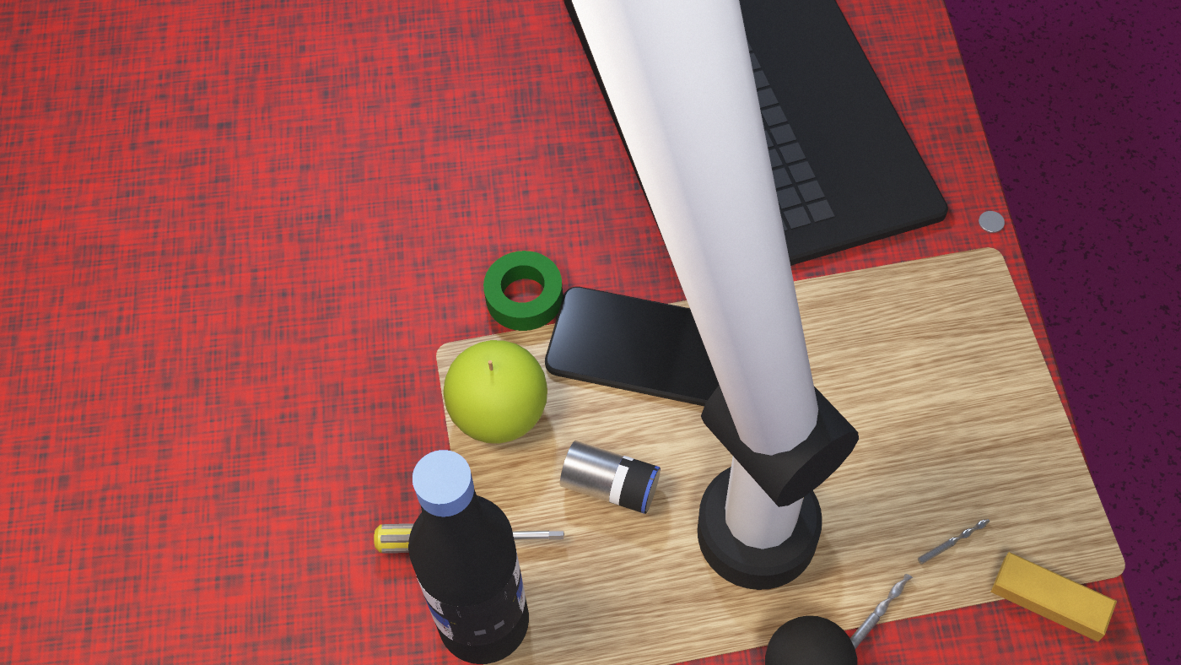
Distance of the coin at (991, 221) from the lens? Round it. Answer: Approx. 1.06 m.
How much more distant than the bottle at (466, 563) is the surface at (551, 35)? Round it. Answer: Approx. 0.40 m.
Estimate the distance from the camera to the block at (1054, 597). Round it. Answer: Approx. 0.90 m.
